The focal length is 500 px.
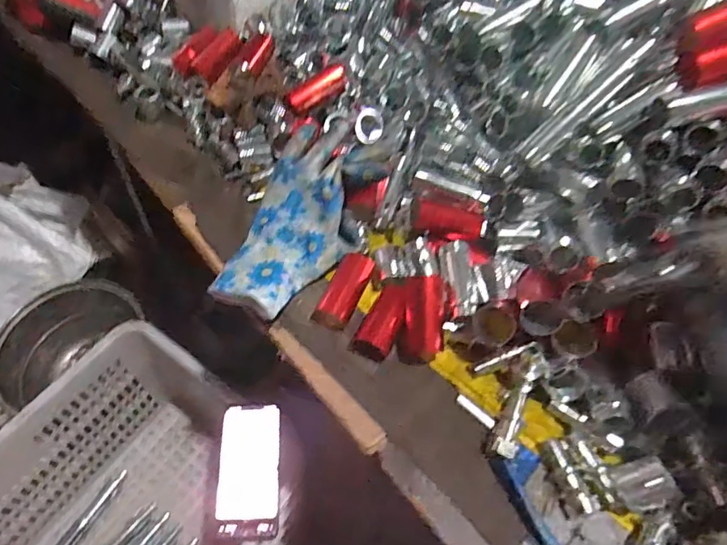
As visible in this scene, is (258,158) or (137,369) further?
(137,369)

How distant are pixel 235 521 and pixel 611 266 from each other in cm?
49.2

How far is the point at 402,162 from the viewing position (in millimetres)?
486

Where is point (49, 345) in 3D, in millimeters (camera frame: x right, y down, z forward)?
(-632, 147, 961)

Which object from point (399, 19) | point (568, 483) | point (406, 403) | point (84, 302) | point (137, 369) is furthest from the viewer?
point (84, 302)

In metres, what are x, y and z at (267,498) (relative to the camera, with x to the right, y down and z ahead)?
(-0.118, 0.275, 0.603)

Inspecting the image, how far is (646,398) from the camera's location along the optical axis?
0.369 meters

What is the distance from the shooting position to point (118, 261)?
1025 mm

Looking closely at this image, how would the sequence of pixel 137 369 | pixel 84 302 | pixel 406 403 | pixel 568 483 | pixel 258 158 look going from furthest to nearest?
1. pixel 84 302
2. pixel 137 369
3. pixel 258 158
4. pixel 406 403
5. pixel 568 483

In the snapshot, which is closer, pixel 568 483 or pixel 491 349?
pixel 568 483

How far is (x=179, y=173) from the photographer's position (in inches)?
22.23

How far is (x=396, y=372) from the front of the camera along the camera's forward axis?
1.344ft

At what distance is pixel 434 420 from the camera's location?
39.2 centimetres

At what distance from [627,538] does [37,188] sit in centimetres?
136.6

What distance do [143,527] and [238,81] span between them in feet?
2.468

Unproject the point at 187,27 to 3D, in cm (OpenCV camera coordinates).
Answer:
(-21.9, -30.4, 60.4)

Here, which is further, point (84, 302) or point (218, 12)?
point (84, 302)

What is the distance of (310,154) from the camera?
1.495ft

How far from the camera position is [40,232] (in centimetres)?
91.5

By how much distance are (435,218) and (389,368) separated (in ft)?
0.479

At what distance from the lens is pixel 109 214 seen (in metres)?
0.980

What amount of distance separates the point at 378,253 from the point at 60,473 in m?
0.682

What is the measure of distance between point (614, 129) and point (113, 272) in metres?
0.951
